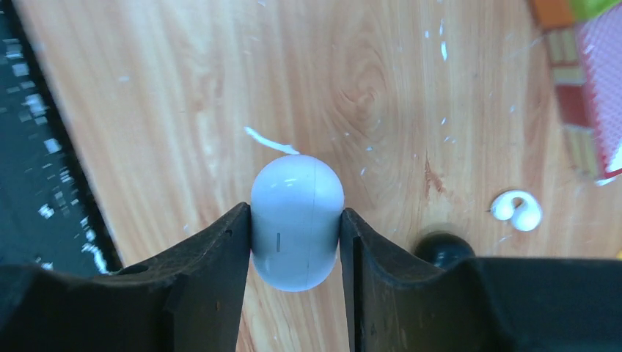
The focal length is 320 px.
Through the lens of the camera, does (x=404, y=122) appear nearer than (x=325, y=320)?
Yes

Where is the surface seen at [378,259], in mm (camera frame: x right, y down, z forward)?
(18, 22, 81)

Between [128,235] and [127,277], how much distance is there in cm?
15.3

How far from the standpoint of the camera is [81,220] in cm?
19.2

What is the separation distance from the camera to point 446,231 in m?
0.20

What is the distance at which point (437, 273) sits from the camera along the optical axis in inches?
2.76

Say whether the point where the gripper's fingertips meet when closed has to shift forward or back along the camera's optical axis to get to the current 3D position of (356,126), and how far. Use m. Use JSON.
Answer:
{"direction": "forward", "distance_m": 0.031}

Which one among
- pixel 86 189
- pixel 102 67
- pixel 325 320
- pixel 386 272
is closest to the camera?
pixel 386 272

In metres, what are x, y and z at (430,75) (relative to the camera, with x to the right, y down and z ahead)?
(0.068, -0.055, 0.173)

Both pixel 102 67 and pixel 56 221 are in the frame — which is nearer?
pixel 102 67

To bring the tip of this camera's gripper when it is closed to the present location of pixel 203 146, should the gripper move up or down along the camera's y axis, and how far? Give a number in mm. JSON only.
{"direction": "up", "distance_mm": 34}

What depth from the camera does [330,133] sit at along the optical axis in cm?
18.0

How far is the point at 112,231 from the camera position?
19.4 cm

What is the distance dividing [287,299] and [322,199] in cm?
11.9

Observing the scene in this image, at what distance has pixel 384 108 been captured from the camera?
0.18 meters

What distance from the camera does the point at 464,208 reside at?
199mm

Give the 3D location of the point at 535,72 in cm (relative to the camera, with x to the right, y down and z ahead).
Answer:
(12.8, -5.7, 17.4)

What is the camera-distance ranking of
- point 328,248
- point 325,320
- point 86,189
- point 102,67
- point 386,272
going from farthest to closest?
1. point 325,320
2. point 86,189
3. point 102,67
4. point 328,248
5. point 386,272

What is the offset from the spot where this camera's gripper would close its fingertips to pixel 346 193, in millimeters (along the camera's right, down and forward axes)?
(30, -6, 43)

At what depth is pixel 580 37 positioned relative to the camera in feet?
0.49

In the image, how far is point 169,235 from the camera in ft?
0.65

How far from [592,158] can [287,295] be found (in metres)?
0.20

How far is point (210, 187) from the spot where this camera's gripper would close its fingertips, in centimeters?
6.5

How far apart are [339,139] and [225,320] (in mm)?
114

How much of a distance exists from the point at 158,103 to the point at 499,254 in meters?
0.23

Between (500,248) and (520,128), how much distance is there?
8.1 cm
